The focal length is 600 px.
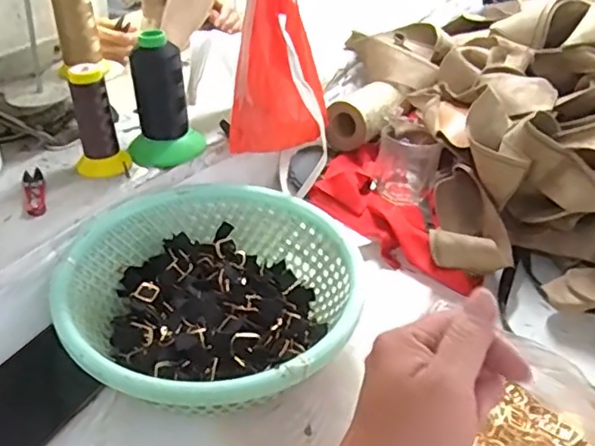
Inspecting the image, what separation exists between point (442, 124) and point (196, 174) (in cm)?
29.5

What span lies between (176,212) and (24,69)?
30.9cm

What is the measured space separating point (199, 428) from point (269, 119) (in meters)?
0.340

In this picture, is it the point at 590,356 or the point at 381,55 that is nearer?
the point at 590,356

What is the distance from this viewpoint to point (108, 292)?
577 millimetres

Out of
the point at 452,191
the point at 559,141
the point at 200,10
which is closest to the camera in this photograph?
the point at 559,141

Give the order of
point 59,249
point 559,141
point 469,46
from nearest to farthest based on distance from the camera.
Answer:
point 59,249 < point 559,141 < point 469,46

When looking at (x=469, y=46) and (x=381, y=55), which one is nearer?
(x=469, y=46)

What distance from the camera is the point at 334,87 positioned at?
89.7cm

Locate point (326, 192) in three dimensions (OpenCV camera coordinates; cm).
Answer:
(3.5, -3.8, 74.1)

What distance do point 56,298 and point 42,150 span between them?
295mm

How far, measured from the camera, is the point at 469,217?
0.687 metres

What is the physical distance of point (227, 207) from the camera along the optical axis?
0.641 m

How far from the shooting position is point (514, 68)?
728mm

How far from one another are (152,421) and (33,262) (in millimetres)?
180

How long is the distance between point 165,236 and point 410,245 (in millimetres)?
274

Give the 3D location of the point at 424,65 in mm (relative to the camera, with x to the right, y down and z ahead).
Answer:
(180, -224, 851)

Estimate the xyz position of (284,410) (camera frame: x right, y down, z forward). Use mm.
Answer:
(-11, 163, 517)

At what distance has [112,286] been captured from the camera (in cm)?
58.4

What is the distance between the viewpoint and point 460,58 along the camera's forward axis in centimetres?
75.6

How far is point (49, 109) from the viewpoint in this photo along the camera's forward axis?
752 millimetres

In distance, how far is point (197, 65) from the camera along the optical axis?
691 mm
